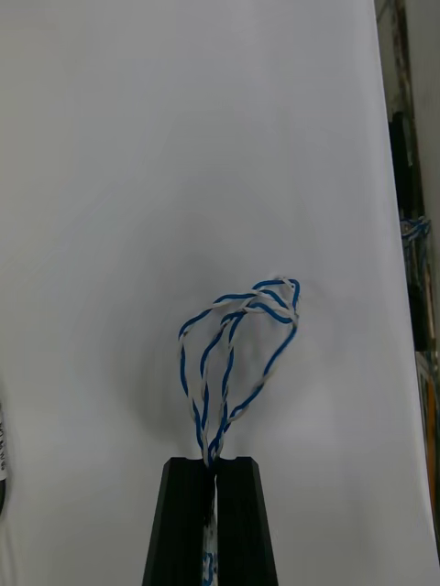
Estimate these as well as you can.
Input: How far is the surface at x=420, y=445 from me, looking through this camera?
Output: Roughly 4.5 inches.
Input: Determine whether the surface at x=376, y=450 or the surface at x=368, y=178 is closer to the camera.
Output: The surface at x=368, y=178 is the nearer one.
Input: Tell me how far into the scene the surface at x=345, y=137 sits, measured from the camera.
Output: 3.5 inches from the camera.
Input: Can you measure the surface at x=420, y=445 to the surface at x=376, y=450?
Output: Approximately 0.5 inches.
Input: How distant is the surface at x=130, y=162 from the surface at x=368, y=178?
Output: It comes to 2.4 inches.
Input: What distance is the surface at x=271, y=37 from the camera at?
Output: About 3.3 inches.
